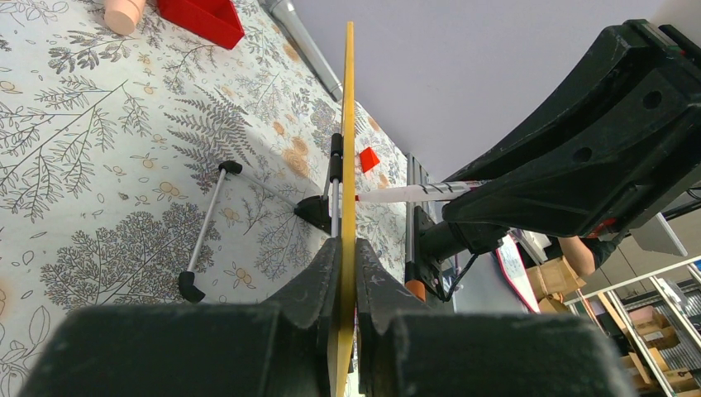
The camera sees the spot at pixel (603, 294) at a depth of 377 centimetres.
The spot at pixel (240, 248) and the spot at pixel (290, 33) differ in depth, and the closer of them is the spot at pixel (240, 248).
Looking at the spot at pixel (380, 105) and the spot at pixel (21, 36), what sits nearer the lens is the spot at pixel (21, 36).
